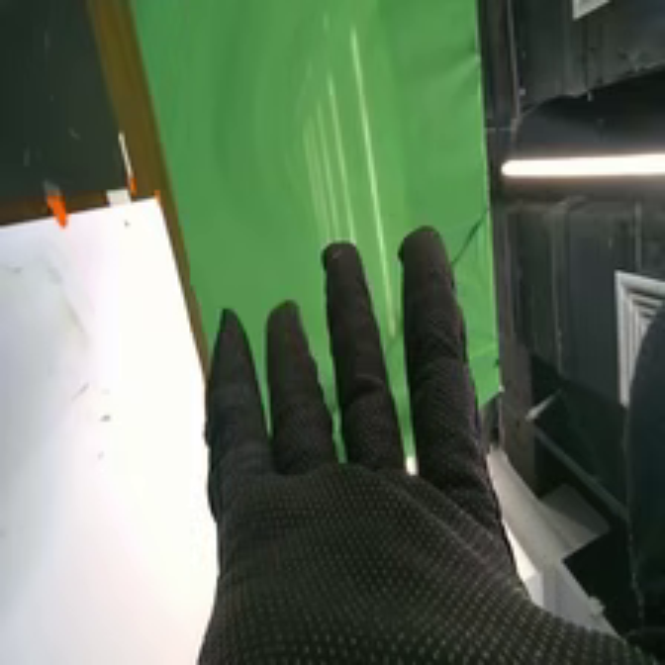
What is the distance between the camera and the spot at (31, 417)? 187 millimeters
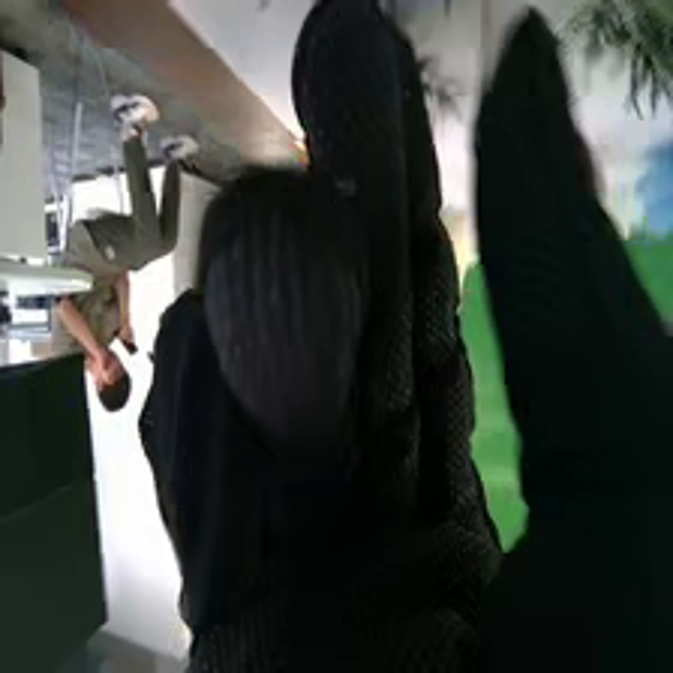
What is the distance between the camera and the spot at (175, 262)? 2776 millimeters
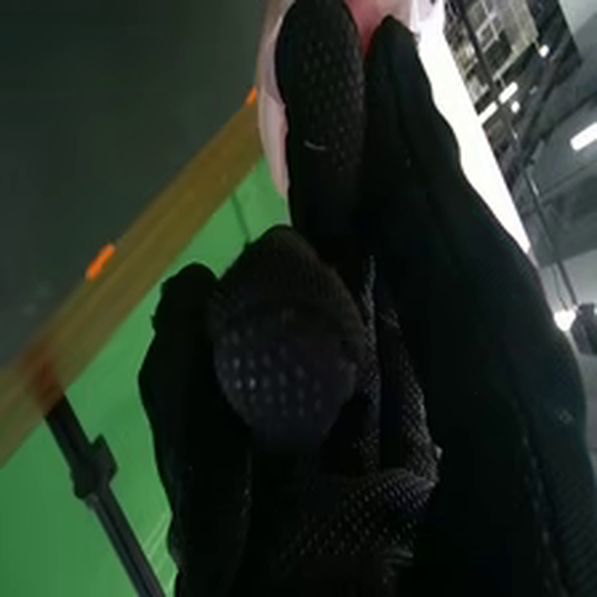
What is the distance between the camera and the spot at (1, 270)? 156 millimeters
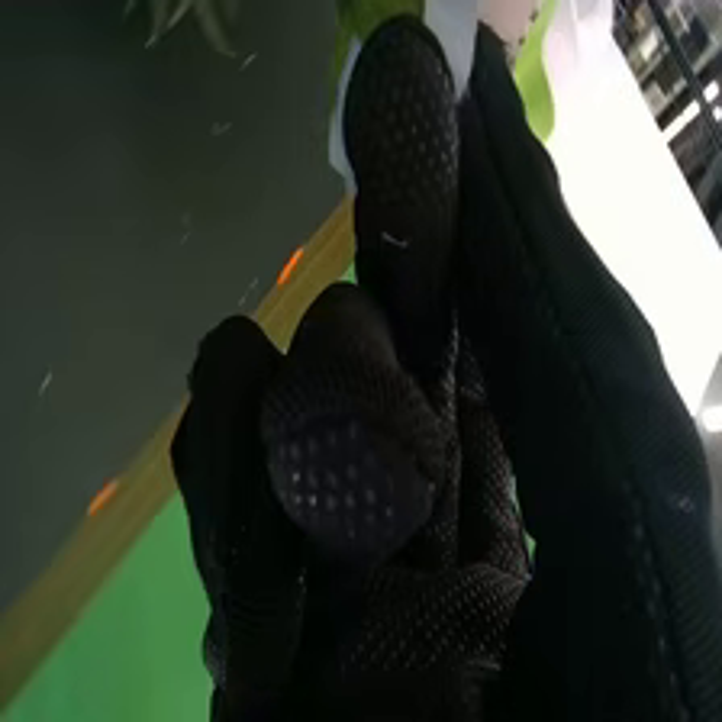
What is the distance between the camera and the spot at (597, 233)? 2402 millimeters
